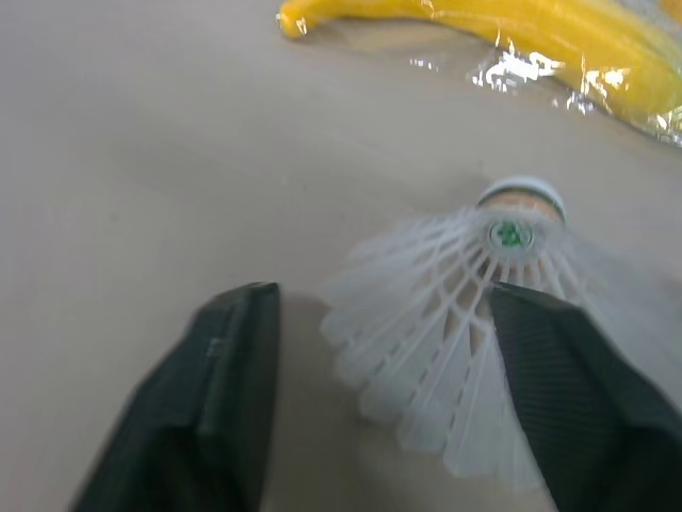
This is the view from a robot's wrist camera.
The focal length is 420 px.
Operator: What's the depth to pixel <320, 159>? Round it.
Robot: 14 centimetres
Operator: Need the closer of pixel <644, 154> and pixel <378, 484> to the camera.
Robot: pixel <378, 484>
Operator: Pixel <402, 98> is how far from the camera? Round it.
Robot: 18 centimetres
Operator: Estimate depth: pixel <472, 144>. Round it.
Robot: 17 centimetres
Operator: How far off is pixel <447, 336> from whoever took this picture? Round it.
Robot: 11 centimetres
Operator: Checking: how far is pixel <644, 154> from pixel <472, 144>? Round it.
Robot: 8 centimetres
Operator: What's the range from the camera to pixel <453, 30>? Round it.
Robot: 20 centimetres
